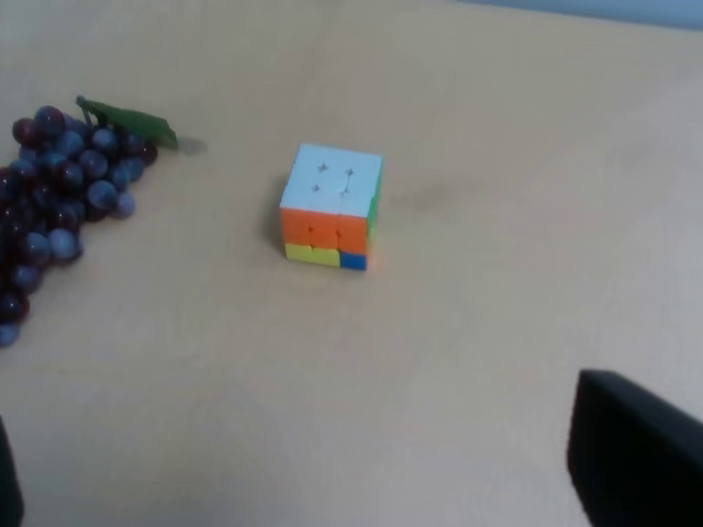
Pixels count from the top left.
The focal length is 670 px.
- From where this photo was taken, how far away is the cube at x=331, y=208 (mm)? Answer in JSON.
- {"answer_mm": 394}
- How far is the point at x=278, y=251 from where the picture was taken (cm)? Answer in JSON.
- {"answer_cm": 44.1}
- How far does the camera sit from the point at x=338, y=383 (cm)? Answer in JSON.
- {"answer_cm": 38.7}
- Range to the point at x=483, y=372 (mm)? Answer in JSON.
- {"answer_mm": 389}
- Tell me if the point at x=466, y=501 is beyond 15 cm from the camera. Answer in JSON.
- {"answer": true}
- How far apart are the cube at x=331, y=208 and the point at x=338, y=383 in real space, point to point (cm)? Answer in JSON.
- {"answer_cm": 10.2}
